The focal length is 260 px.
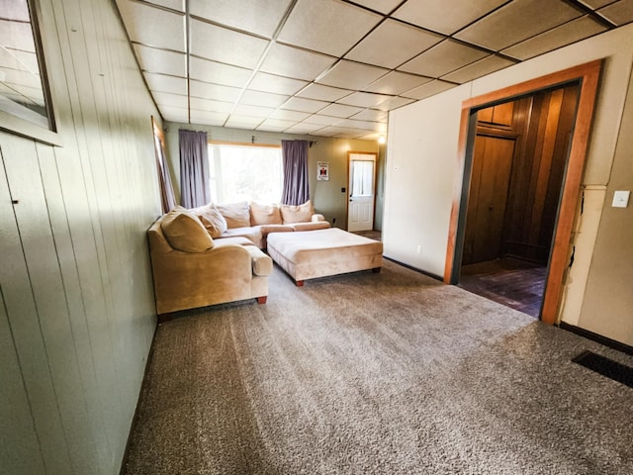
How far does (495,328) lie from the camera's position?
2275mm

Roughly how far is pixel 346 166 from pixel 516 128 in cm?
348

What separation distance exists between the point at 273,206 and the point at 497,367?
435 centimetres

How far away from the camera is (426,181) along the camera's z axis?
349cm

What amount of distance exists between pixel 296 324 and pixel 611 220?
264 cm

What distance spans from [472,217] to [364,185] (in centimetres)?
346

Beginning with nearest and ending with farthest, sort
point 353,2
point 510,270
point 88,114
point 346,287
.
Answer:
point 88,114
point 353,2
point 346,287
point 510,270

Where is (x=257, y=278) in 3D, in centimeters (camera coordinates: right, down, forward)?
(-61, 43, 270)

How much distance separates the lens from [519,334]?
217 centimetres

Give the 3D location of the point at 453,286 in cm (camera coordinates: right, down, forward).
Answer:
(170, 61, 322)

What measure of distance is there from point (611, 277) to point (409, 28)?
244 centimetres

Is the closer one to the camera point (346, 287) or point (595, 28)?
point (595, 28)

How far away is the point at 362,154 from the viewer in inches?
268

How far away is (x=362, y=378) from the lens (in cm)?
168

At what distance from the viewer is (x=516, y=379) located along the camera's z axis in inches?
65.7

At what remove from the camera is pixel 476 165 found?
3834 mm

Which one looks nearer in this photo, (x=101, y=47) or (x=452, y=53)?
(x=101, y=47)

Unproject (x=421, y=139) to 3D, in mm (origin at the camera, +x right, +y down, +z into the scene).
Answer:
(1427, -1334, 3518)

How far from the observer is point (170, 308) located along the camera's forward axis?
2.38m

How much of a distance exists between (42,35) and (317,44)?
6.12 ft

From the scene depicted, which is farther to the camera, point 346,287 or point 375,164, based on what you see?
point 375,164

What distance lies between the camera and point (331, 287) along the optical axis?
3203mm

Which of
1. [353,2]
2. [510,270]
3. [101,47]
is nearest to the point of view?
[101,47]
